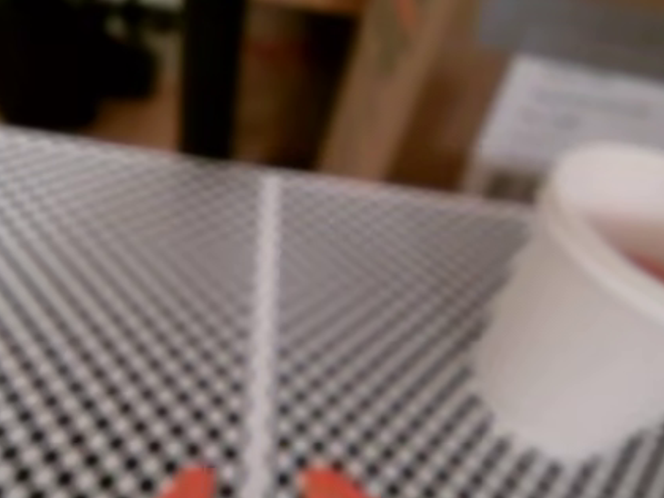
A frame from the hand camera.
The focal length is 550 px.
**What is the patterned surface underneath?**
The patterned surface is under a white cup-like container.

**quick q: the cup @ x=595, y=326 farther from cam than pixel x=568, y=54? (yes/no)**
no

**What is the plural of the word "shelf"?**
Shelves

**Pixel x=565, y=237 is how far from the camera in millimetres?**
184

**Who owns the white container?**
Can't tell from the photo.

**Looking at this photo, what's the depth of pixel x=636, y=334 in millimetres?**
179

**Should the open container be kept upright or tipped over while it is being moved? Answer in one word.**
Upright

